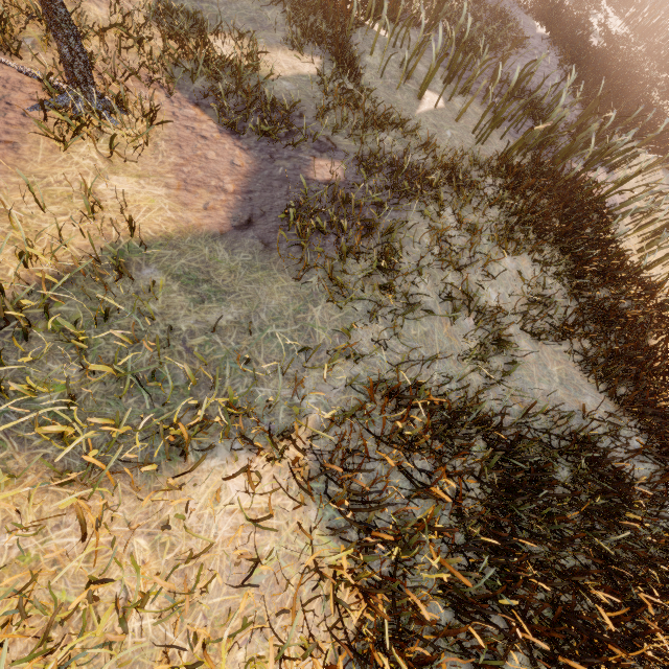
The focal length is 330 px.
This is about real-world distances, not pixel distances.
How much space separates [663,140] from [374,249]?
13964 mm

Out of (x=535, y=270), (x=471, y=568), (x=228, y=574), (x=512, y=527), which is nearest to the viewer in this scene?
(x=228, y=574)

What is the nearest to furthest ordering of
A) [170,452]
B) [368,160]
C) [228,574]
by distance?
[228,574] → [170,452] → [368,160]

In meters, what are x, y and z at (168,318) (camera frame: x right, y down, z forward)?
(-1.54, -0.15, 3.11)

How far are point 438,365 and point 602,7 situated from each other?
26.2m

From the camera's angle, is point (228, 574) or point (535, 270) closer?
point (228, 574)

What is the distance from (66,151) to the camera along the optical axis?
3.91 metres

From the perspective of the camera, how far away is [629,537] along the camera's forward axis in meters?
4.42

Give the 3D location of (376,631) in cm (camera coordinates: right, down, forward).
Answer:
(29, 207, 233)

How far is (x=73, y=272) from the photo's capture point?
2795mm

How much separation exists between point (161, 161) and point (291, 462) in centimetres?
403

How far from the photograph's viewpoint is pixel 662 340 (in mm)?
6539

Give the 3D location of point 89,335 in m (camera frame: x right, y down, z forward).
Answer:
(-2.06, 0.00, 2.81)

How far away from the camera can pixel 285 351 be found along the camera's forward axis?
3307mm

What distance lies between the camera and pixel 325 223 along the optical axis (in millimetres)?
4227

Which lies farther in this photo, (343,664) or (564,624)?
(564,624)

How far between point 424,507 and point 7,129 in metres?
6.16

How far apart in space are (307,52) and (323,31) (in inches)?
19.0

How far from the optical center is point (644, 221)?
1043 centimetres

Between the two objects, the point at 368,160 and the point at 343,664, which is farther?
the point at 368,160

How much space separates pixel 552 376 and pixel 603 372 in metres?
0.93

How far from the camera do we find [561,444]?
4.55 metres

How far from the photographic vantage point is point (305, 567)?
7.99 feet
